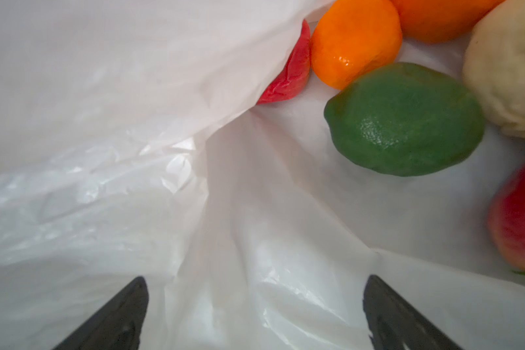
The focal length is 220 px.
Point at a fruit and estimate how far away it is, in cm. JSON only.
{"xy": [404, 119], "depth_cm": 11.8}
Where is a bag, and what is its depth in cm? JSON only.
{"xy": [236, 224], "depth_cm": 20.2}
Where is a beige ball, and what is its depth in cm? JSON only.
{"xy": [509, 48], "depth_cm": 11.7}
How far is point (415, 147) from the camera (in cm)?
11.7
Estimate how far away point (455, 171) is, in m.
0.15
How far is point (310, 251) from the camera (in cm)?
17.8
